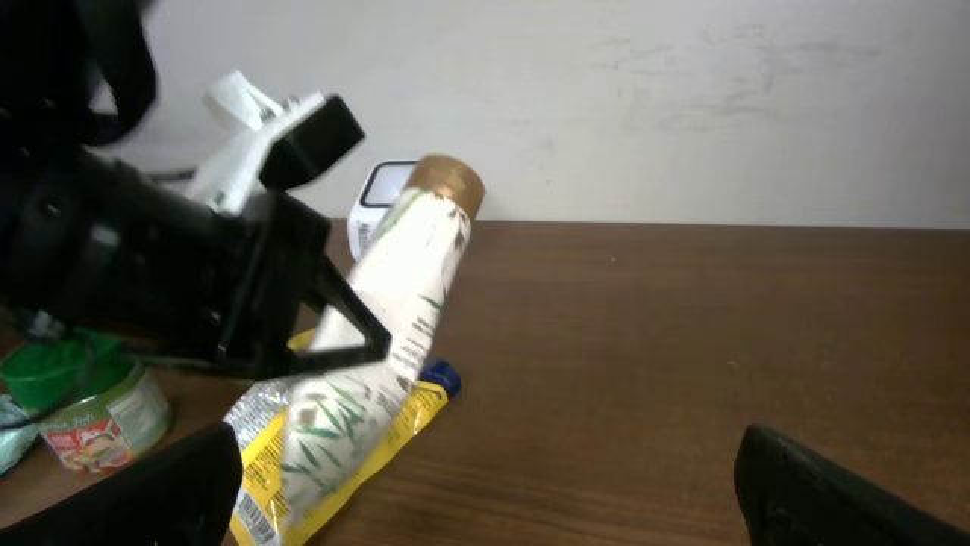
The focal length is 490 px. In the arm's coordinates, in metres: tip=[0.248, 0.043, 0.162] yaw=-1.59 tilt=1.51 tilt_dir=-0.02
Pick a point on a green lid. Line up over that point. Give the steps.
Green lid: pixel (41, 369)
Where the gripper would land: below the picture
Error right in the picture ≈ -0.270 m
Error up in the picture ≈ 0.160 m
Picture right, in the arm's axes = (cos(yaw), sin(yaw)) = (cos(-1.59), sin(-1.59)) = (-0.019, -1.000)
Picture up, in the arm's axes = (-sin(yaw), cos(yaw)) = (1.000, -0.019)
Move = error right * picture right + error up * picture up = -0.270 * (-0.019, -1.000) + 0.160 * (1.000, -0.019) = (0.165, 0.267) m
New position = tip + move = (0.248, 0.043) + (0.165, 0.267) = (0.413, 0.310) m
Length of the move = sqrt(0.165^2 + 0.267^2) = 0.314 m
Lined up already (within 0.02 m)? 0.314 >= 0.02, so no
